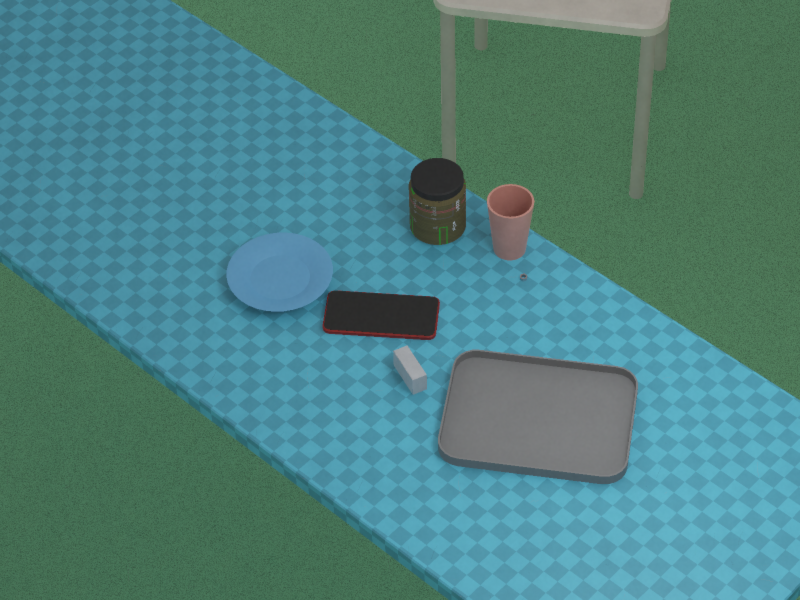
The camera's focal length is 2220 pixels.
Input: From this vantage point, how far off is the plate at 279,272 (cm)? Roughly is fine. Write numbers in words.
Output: three hundred eleven centimetres
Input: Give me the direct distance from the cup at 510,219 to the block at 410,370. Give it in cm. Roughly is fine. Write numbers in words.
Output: twenty-six centimetres
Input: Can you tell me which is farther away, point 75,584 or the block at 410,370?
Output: point 75,584
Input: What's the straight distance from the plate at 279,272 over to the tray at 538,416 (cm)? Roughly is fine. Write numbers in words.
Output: forty-four centimetres
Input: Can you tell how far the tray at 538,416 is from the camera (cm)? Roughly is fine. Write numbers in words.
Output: two hundred ninety-three centimetres
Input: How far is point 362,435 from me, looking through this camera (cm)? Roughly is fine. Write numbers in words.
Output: two hundred ninety-two centimetres
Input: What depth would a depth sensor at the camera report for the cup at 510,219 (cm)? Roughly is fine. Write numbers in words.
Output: three hundred four centimetres
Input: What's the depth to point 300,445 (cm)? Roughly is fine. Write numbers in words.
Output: two hundred ninety-one centimetres
